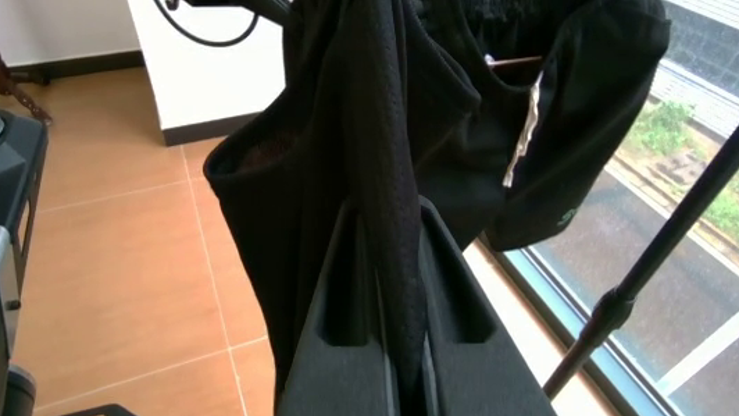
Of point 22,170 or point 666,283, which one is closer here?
point 22,170

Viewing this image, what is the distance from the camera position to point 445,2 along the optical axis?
534 millimetres

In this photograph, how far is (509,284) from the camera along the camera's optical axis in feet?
4.840

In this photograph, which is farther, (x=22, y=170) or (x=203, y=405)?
(x=203, y=405)

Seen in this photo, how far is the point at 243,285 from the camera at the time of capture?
4.501 ft

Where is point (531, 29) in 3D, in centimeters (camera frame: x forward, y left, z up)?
(56.7, -19.9, 21.9)

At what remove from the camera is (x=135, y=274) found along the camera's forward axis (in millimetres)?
1374

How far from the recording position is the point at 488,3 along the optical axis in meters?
0.560

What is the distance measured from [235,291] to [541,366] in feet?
3.030

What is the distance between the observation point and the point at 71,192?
1.616m

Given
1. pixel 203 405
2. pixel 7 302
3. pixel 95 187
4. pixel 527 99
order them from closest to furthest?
pixel 7 302 < pixel 527 99 < pixel 203 405 < pixel 95 187

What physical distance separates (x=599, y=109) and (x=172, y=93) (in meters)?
1.659

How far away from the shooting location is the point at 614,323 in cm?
50.8

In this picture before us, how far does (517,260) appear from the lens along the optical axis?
148.8 centimetres

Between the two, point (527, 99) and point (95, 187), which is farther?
point (95, 187)

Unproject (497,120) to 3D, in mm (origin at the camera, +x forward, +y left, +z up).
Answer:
(566, -158, 108)

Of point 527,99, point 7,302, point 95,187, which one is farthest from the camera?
point 95,187

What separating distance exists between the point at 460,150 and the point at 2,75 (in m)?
2.135

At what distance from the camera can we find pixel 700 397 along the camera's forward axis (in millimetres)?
1180

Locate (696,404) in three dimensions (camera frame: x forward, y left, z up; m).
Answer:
(1.192, -0.864, -0.519)

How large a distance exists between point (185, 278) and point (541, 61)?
3.953 ft

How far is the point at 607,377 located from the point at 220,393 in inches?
41.22

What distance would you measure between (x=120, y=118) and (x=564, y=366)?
6.728 feet
